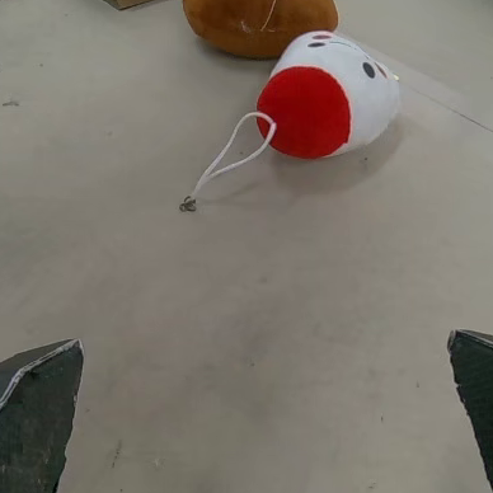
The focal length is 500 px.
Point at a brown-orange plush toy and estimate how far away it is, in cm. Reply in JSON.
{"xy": [247, 23], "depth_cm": 29.4}
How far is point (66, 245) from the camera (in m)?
0.208
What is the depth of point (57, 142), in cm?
24.6
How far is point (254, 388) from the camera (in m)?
0.179
